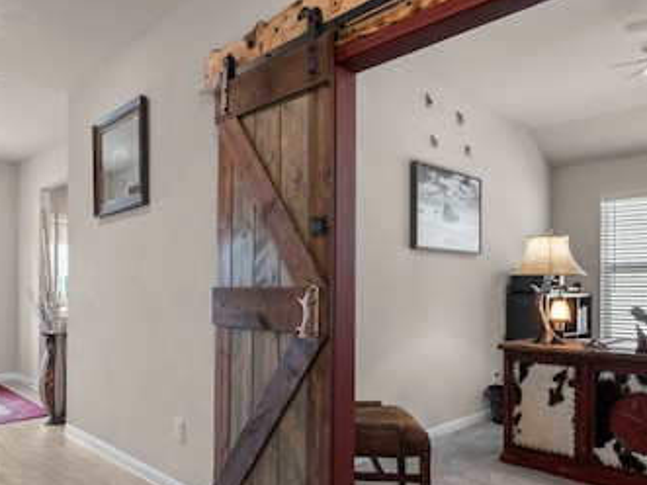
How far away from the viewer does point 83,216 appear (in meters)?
4.08

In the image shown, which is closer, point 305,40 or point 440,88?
point 305,40

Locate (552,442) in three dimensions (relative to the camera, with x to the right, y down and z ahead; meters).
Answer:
(1.40, 1.24, 3.28)

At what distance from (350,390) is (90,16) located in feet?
8.78

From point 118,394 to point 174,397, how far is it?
0.76 meters

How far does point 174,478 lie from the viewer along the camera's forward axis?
290 centimetres

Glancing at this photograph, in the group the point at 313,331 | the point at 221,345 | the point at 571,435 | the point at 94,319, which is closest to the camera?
the point at 313,331

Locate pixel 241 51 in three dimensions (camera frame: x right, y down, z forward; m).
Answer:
(-0.39, -0.88, 2.60)

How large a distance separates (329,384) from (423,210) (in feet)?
7.46

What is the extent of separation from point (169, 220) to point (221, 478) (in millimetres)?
1444

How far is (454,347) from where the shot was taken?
4.35 meters

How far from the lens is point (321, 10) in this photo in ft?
7.35

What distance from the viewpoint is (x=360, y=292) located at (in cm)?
356

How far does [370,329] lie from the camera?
141 inches

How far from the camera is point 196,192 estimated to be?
9.45 feet

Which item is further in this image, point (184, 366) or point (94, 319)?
point (94, 319)

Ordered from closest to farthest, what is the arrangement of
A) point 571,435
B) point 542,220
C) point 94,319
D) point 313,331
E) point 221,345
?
point 313,331
point 221,345
point 571,435
point 94,319
point 542,220

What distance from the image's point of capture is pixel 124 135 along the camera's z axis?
353cm

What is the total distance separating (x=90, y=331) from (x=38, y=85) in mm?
2001

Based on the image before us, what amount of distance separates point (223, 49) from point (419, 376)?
262cm

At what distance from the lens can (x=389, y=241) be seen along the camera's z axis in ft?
12.5

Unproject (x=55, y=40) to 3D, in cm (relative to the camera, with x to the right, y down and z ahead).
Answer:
(-173, -129, 353)

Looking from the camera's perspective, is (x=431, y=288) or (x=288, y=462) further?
(x=431, y=288)
